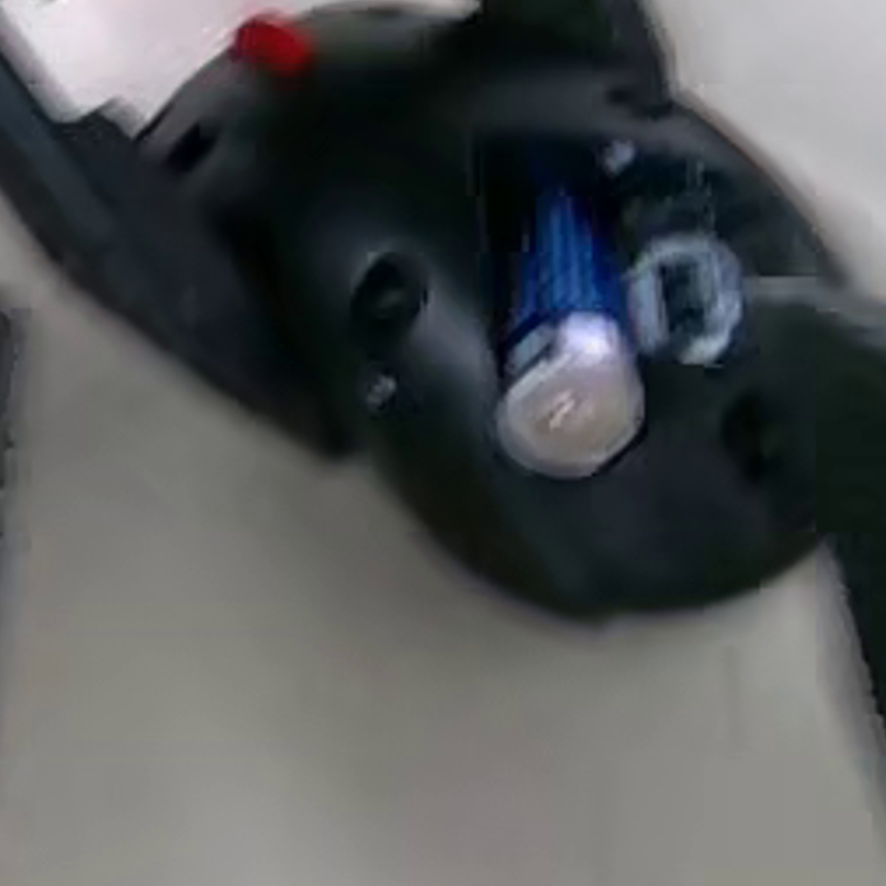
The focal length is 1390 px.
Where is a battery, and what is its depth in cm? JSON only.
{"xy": [572, 411], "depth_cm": 14.6}
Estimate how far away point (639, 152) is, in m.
0.162
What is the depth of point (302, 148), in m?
0.175
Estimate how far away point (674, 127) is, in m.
0.165
